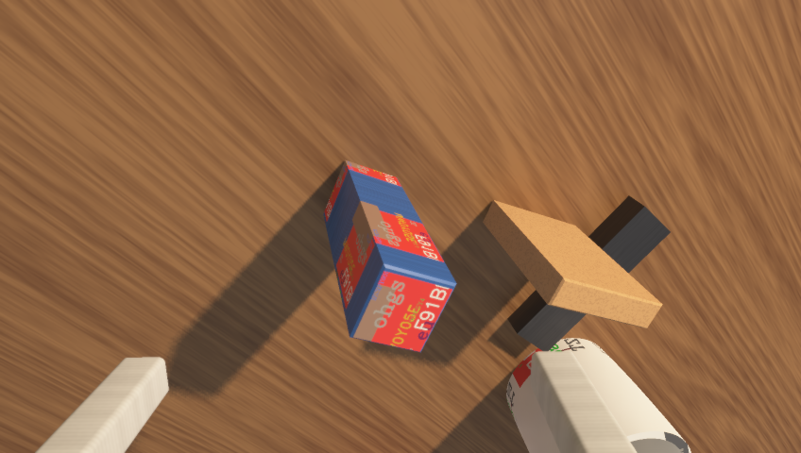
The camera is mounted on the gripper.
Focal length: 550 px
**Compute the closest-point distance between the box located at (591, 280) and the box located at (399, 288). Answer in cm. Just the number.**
5.1

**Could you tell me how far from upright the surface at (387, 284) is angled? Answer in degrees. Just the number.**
90

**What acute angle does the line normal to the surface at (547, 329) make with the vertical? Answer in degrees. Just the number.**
0

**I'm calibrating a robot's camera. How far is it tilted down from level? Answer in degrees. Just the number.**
61

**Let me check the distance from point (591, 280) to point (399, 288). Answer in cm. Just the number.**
8.9

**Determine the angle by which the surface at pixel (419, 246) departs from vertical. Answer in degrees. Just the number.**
0

